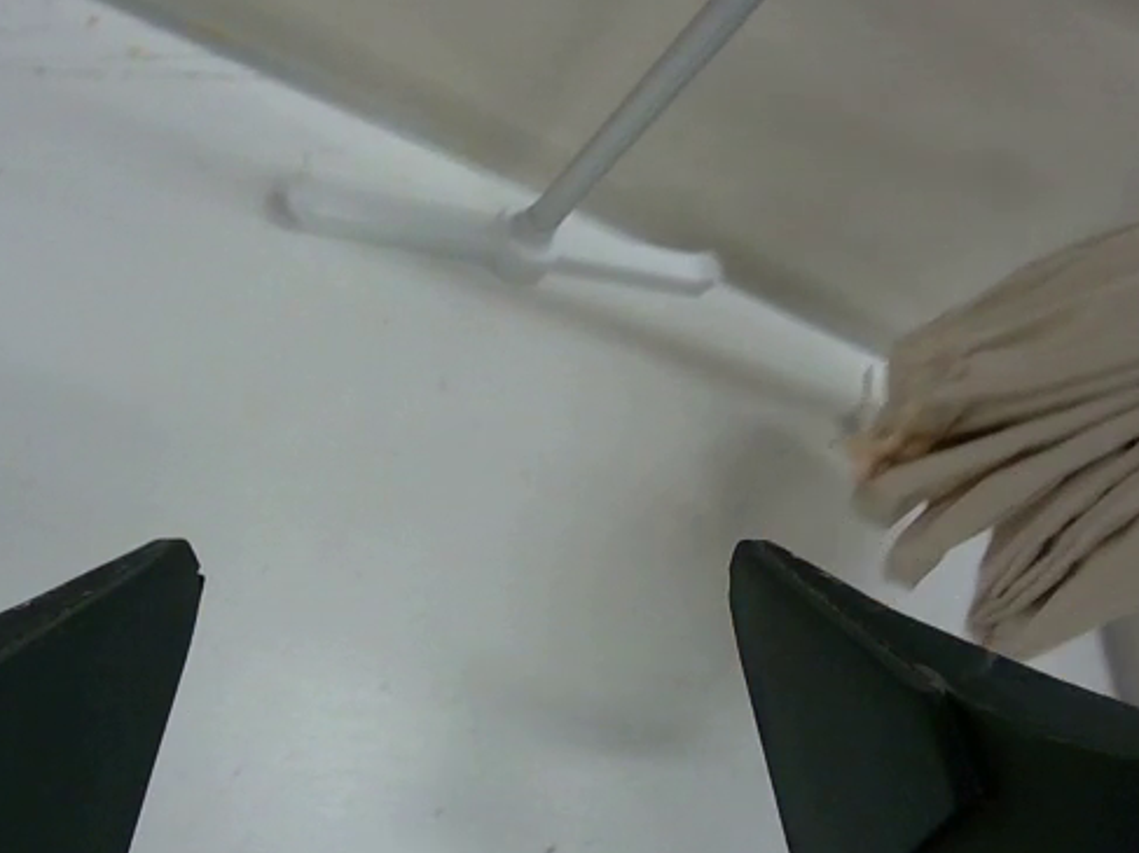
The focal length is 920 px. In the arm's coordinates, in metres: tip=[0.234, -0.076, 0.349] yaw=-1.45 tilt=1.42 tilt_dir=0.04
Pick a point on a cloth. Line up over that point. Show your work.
Cloth: pixel (1070, 414)
Spot straight below the gripper: (175, 829)
Gap right in the picture ~ 0.377 m
Gap up in the picture ~ 0.189 m
Picture right, in the arm's axes = (cos(yaw), sin(yaw)) = (cos(-1.45), sin(-1.45)) = (0.121, -0.993)
Picture up, in the arm's axes = (-sin(yaw), cos(yaw)) = (0.993, 0.121)
Move = gap right * picture right + gap up * picture up = 0.377 * (0.121, -0.993) + 0.189 * (0.993, 0.121) = (0.233, -0.351) m
Goal = tip + move = (0.234, -0.076) + (0.233, -0.351) = (0.467, -0.427) m
Distance to move = sqrt(0.233**2 + (-0.351)**2) = 0.421 m
Lined up before the move (within 0.02 m)? 0.421 >= 0.02, so no
